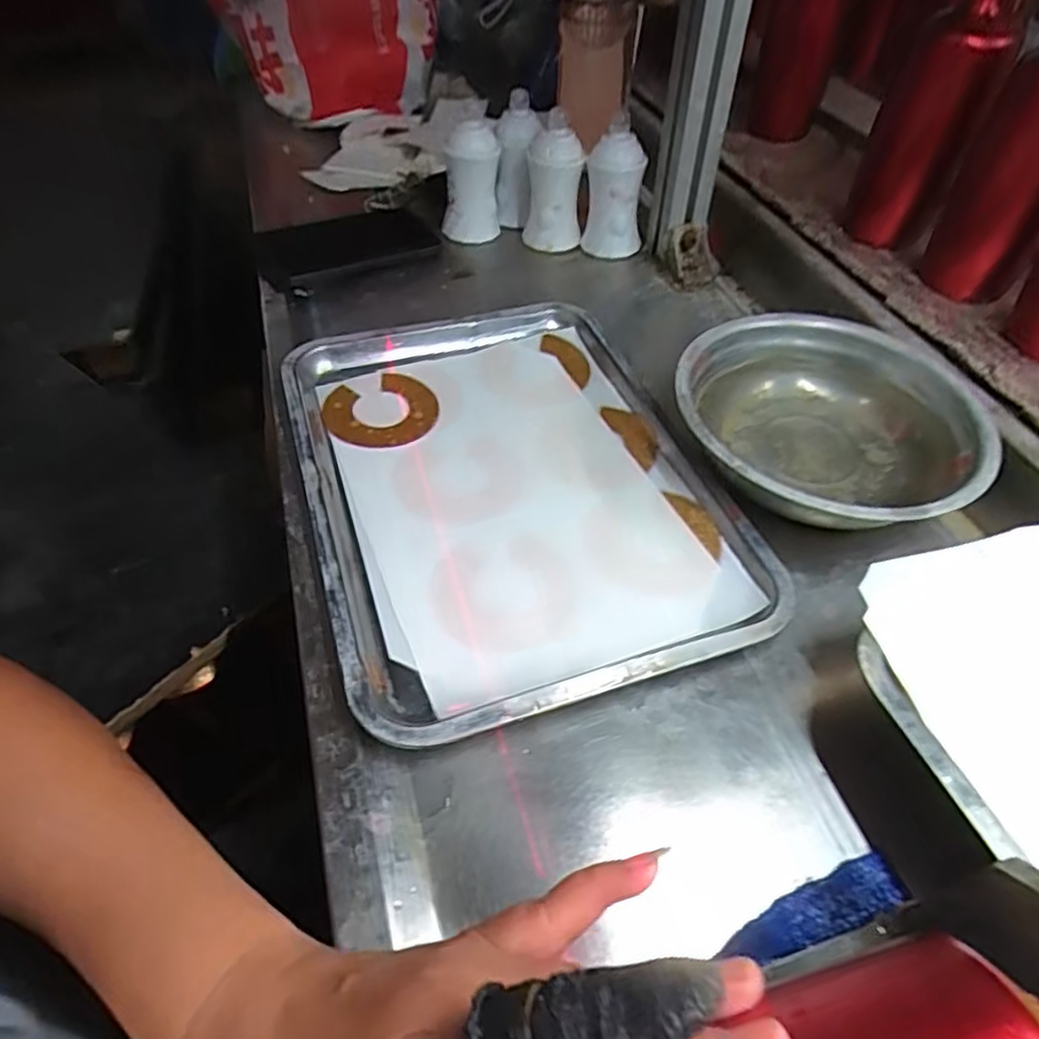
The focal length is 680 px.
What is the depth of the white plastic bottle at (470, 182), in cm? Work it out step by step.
Edge pixels: (471, 119), (470, 245)
Actual size: about 12.4 cm
Apparent size = sqrt((471 - 470)^2 + (245 - 119)^2) = 126 px
Distance = focal length * actual size / apparent size = 680 * 12.4 / 126 = 66.9 cm
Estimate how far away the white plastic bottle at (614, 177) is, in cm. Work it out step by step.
Edge pixels: (621, 112), (610, 260)
Actual size: about 13.9 cm
Apparent size = sqrt((621 - 610)^2 + (260 - 112)^2) = 148 px
Distance = focal length * actual size / apparent size = 680 * 13.9 / 148 = 63.9 cm
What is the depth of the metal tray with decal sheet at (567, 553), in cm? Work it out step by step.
Edge pixels: (338, 662), (787, 568)
Actual size: about 30.9 cm
Apparent size = sqrt((787 - 338)^2 + (662 - 568)^2) = 459 px
Distance = focal length * actual size / apparent size = 680 * 30.9 / 459 = 45.8 cm
